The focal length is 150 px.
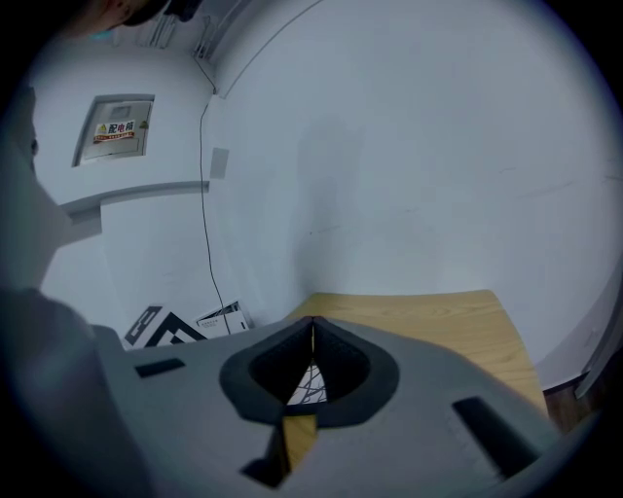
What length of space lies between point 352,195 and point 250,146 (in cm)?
58.6

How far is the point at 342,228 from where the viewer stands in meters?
0.456

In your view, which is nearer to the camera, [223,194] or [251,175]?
[251,175]

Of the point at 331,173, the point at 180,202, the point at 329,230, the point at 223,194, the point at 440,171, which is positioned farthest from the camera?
the point at 223,194

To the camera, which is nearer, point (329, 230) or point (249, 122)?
point (329, 230)

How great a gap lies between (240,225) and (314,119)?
66.3cm

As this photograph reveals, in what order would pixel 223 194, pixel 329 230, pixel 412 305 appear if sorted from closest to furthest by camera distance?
1. pixel 412 305
2. pixel 329 230
3. pixel 223 194

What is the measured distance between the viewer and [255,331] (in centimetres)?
8.0

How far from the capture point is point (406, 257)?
36.2 centimetres

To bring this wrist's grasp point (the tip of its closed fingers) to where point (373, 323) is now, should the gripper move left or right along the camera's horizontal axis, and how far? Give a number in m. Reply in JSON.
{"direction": "right", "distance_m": 0.156}

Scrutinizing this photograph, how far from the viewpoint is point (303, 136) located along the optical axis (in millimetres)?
447

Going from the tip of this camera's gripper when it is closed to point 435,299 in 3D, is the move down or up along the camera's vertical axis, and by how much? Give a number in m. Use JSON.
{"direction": "down", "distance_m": 0.090}

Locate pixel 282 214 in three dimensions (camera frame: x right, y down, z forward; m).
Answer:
(-0.123, -0.130, 0.591)

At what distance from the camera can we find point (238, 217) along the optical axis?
31.84 inches

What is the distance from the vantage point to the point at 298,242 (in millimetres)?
577

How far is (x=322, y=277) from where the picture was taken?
0.548 metres

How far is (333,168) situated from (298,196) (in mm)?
166

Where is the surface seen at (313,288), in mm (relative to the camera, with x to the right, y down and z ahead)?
(5, 175, 589)

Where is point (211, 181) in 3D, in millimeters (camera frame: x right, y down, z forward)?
(-649, -415, 791)

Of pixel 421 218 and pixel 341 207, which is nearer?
pixel 421 218

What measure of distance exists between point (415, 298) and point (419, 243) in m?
0.156

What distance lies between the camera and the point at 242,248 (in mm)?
856

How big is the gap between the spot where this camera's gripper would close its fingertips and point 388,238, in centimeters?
35.7

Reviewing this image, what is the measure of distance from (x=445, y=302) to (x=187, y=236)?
115.6cm

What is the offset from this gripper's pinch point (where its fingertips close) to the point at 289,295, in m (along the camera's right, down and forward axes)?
(-0.106, 0.189, 0.587)

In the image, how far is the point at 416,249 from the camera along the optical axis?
0.343 m

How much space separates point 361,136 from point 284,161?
30.3cm
